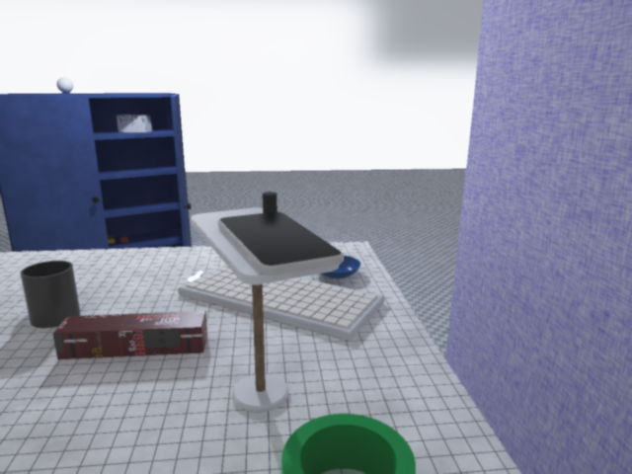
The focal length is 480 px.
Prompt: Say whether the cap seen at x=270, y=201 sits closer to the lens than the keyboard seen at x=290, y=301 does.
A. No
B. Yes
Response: B

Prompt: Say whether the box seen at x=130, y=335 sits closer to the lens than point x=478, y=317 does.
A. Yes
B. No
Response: A

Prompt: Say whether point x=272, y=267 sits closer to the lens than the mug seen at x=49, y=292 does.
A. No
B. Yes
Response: B

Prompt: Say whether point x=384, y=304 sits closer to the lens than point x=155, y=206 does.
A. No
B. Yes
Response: B

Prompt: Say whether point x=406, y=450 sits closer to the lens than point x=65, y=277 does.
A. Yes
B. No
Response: A

